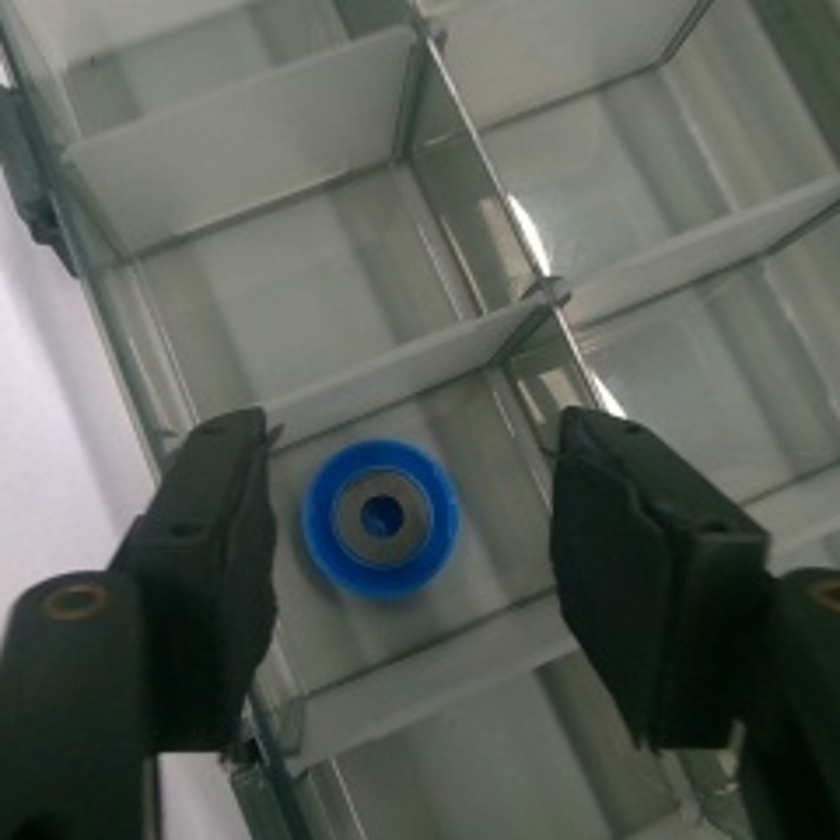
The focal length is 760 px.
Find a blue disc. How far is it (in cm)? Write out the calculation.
Location: (379, 512)
Endpoints: (302, 519), (456, 519)
Size in pixels = 456 - 302 = 154 px
Physical size ≈ 2.9 cm
Distance = focal length * physical size / size in pixels = 760 * 2.9 / 154 = 14.3 cm
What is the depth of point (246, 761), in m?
0.098
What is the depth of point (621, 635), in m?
0.079
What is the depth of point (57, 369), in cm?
15.5
